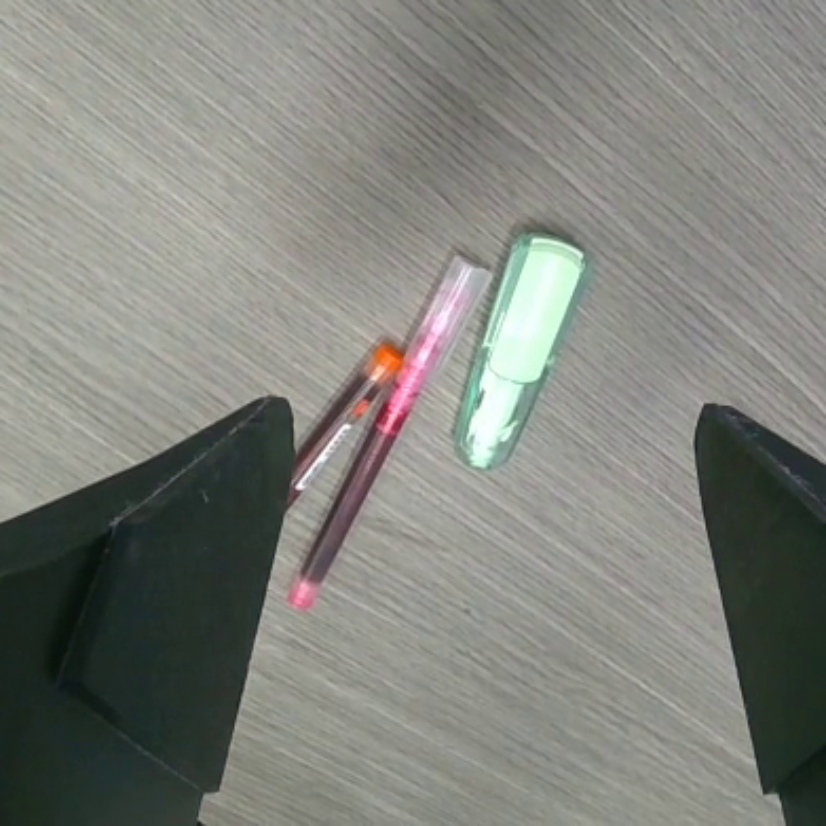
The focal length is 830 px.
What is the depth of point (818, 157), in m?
0.29
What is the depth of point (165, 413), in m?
0.28
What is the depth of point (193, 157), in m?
0.26
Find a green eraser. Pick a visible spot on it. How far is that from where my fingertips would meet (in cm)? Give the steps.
Where the fingertips would meet: at (490, 418), depth: about 14.9 cm
Green eraser: at (548, 267), depth: about 27.1 cm
Ahead = object depth - fingertip depth = 27.1 - 14.9 = 12.2 cm
Right of the fingertips: about 1.7 cm
Down from the fingertips: about -3.5 cm
Distance = sqrt(ahead^2 + right^2 + down^2) = sqrt(12.2^2 + 1.7^2 + (-3.5)^2) = 12.8 cm
